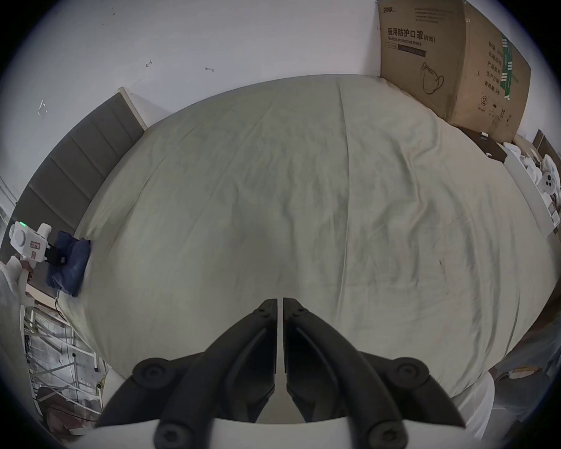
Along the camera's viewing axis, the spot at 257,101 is 53.1 cm out.
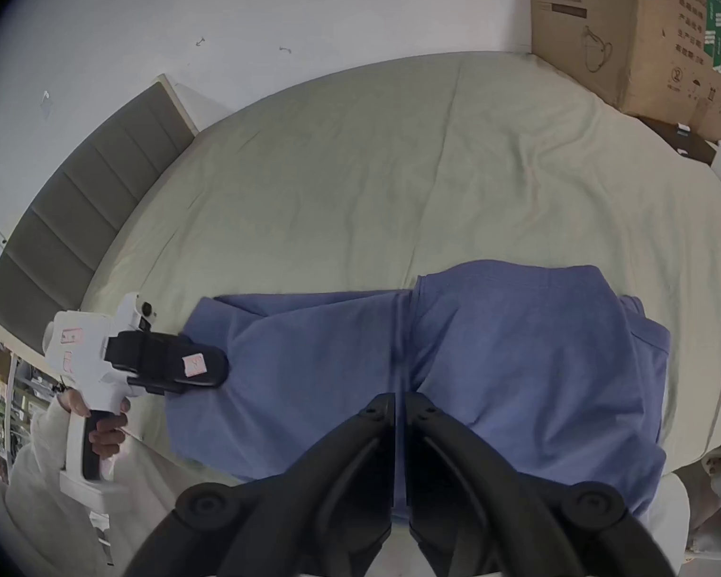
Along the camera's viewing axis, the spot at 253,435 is 18.2 cm out.
